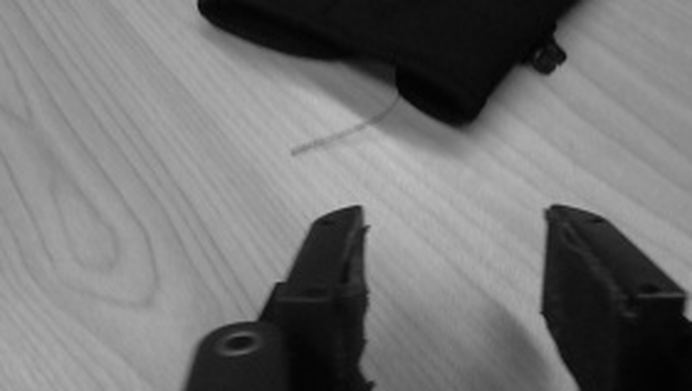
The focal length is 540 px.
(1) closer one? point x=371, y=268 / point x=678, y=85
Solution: Looks like point x=371, y=268.
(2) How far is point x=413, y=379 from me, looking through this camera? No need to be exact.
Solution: The depth is 11 cm.
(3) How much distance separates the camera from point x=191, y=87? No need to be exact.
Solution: About 16 cm from the camera.
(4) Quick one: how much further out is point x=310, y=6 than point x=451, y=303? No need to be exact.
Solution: About 3 cm further away.
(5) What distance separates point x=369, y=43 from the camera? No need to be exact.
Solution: I'd say 14 cm.
